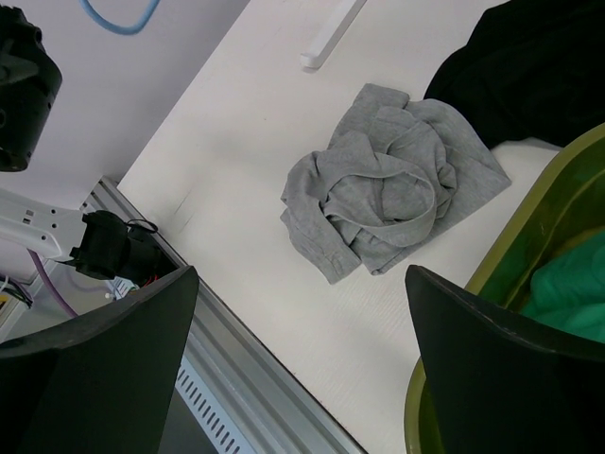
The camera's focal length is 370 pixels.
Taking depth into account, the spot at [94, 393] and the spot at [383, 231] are 31.6 centimeters apart.
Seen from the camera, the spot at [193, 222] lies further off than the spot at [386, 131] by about 15.3 centimeters.
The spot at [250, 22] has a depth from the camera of 74.3 centimeters.
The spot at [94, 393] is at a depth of 7.8 centimeters.
